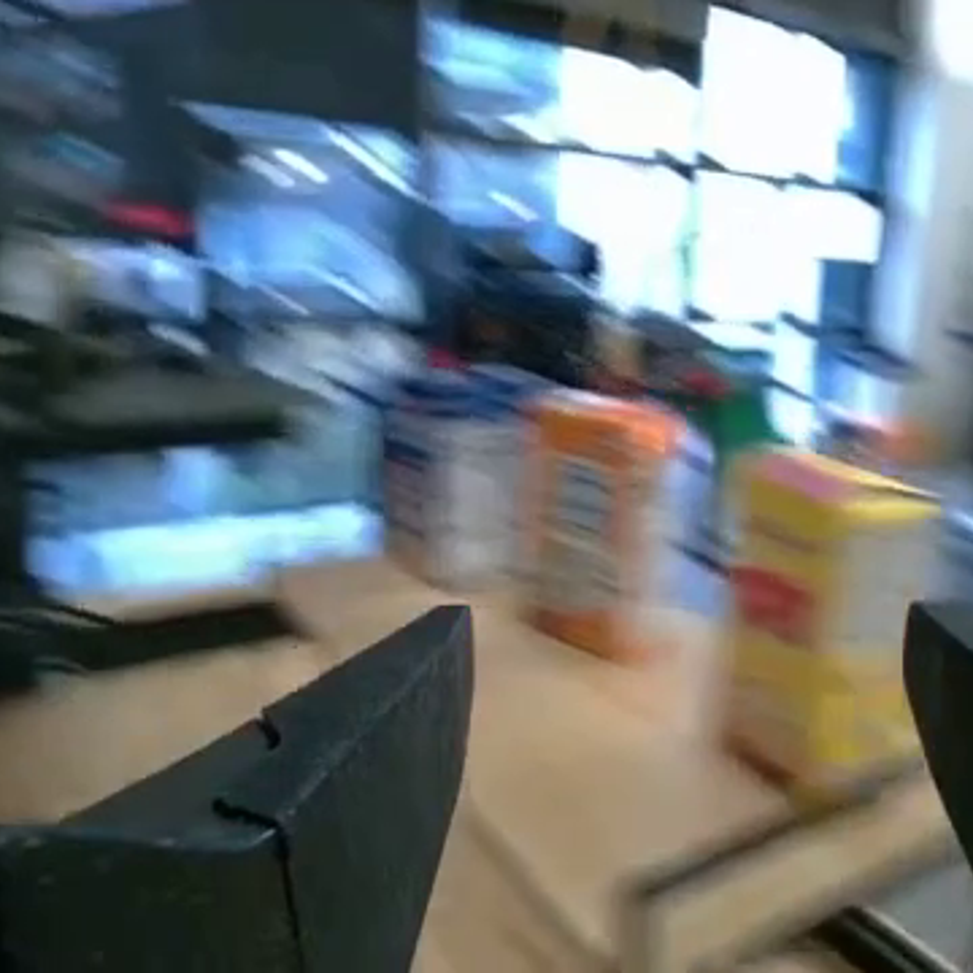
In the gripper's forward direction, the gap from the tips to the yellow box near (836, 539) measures 18 centimeters.
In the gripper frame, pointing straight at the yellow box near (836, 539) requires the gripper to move down.
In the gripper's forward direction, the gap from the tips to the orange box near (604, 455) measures 32 centimeters.
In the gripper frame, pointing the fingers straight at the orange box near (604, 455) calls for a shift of 2 centimeters left and 8 centimeters down.
